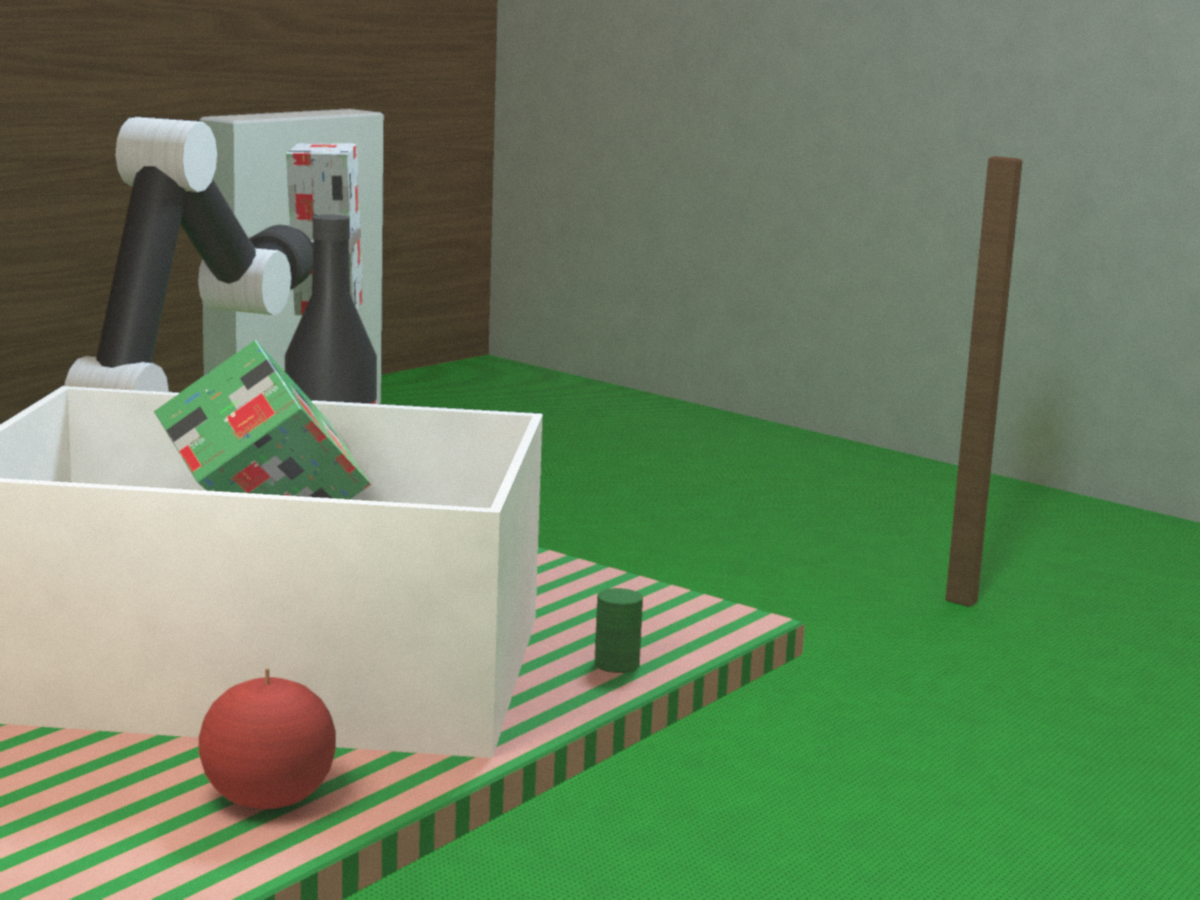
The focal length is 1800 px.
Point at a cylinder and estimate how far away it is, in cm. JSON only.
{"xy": [618, 630], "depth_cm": 132.8}
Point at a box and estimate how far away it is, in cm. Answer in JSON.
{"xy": [258, 433], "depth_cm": 122.0}
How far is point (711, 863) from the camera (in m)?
2.440
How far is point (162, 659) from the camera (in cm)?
118.6
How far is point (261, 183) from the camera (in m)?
2.940
